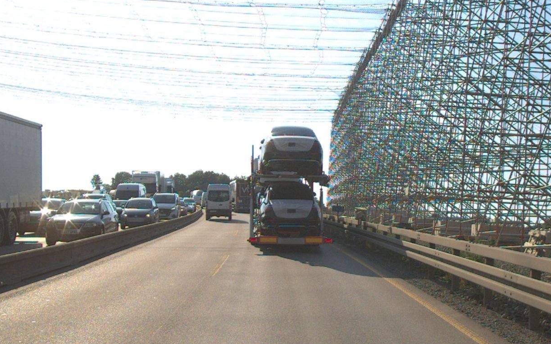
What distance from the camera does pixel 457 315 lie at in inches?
387

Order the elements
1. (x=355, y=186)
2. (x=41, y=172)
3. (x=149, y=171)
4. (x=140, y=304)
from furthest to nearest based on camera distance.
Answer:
(x=355, y=186), (x=149, y=171), (x=41, y=172), (x=140, y=304)

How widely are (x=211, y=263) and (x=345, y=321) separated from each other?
29.5 ft

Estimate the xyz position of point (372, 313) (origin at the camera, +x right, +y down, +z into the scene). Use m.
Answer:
(1.36, 1.89, 10.15)

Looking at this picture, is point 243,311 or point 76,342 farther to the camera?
point 243,311

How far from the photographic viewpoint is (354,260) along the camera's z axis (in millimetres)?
19288

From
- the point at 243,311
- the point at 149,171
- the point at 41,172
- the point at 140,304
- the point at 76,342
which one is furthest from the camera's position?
the point at 149,171

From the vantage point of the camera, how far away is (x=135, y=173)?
67.1m

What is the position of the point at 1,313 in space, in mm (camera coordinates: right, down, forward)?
(-3680, 1806, 9894)

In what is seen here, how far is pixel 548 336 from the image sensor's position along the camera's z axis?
8437 millimetres

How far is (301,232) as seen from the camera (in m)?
22.9

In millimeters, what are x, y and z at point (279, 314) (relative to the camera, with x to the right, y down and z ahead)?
(57, 1855, 9916)

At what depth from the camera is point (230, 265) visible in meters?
17.4

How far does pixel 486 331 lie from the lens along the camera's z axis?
867 cm

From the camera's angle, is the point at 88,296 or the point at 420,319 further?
the point at 88,296

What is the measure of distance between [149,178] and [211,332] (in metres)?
59.5

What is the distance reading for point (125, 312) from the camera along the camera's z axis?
10.0 meters

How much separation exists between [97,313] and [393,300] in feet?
15.0

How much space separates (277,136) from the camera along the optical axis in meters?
21.7

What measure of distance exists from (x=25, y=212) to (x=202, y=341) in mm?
19401

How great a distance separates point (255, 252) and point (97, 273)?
22.8 feet

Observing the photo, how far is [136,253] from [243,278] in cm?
680

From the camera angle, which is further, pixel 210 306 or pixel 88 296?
pixel 88 296
